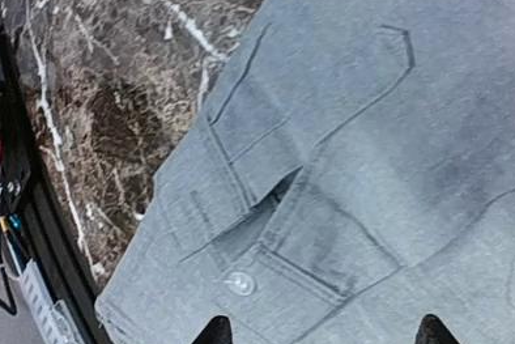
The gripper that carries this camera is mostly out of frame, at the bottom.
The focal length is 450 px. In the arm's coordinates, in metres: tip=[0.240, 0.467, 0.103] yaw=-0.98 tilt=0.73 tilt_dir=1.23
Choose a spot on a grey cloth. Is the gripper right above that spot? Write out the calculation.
Grey cloth: pixel (475, 118)
Going straight down, the gripper lands at: (424, 263)
Offset right in the image ≈ 0.021 m
Offset up in the image ≈ 0.056 m
Image right, in the arm's axes = (cos(yaw), sin(yaw)) = (cos(-0.98), sin(-0.98)) = (0.557, -0.830)
Image up, in the arm's axes = (-sin(yaw), cos(yaw)) = (0.830, 0.557)
Move = offset right × image right + offset up × image up = 0.021 × (0.557, -0.830) + 0.056 × (0.830, 0.557) = (0.058, 0.014) m
New position = tip + move = (0.240, 0.467) + (0.058, 0.014) = (0.298, 0.481) m
Length of the move = √(0.058² + 0.014²) = 0.060 m
Lined up (within 0.02 m)? 0.060 ≥ 0.02, so no
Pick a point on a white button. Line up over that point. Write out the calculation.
White button: pixel (239, 281)
Going straight down, the gripper lands at: (424, 263)
Offset right in the image ≈ -0.091 m
Offset up in the image ≈ -0.019 m
Image right, in the arm's axes = (cos(yaw), sin(yaw)) = (cos(-0.98), sin(-0.98)) = (0.557, -0.830)
Image up, in the arm's axes = (-sin(yaw), cos(yaw)) = (0.830, 0.557)
Move = offset right × image right + offset up × image up = -0.091 × (0.557, -0.830) + (-0.019) × (0.830, 0.557) = (-0.066, 0.065) m
New position = tip + move = (0.240, 0.467) + (-0.066, 0.065) = (0.174, 0.532) m
Length of the move = √((-0.066)² + 0.065²) = 0.093 m
Lined up to begin with (within 0.02 m)? 0.093 ≥ 0.02, so no
